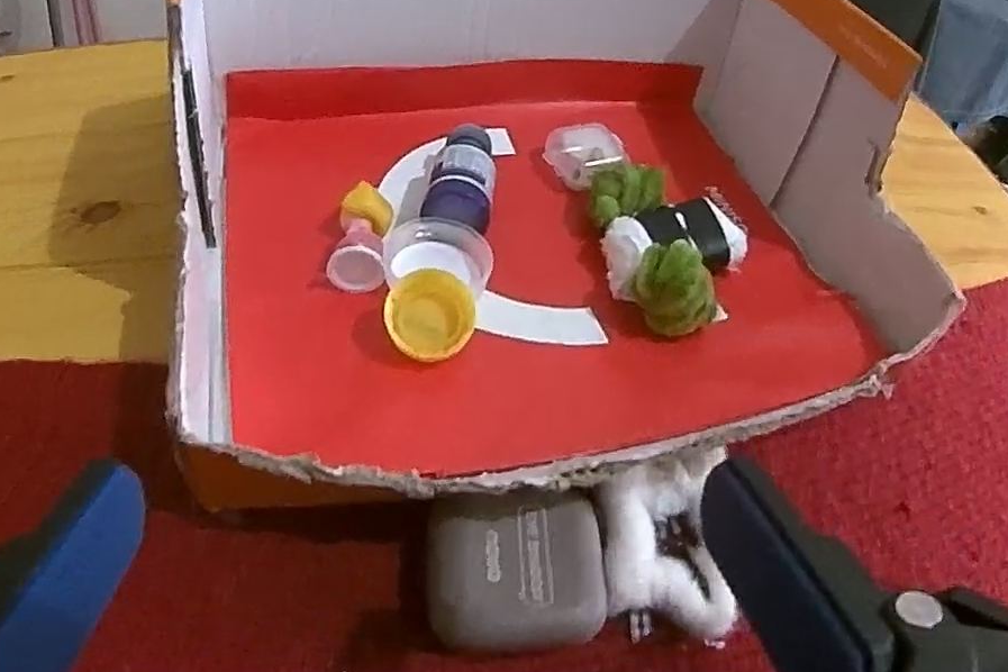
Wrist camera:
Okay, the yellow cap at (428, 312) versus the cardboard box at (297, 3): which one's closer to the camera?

the yellow cap

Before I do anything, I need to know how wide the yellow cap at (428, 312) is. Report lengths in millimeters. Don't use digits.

thirty millimetres

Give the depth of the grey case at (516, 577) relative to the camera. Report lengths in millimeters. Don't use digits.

one hundred sixty-eight millimetres

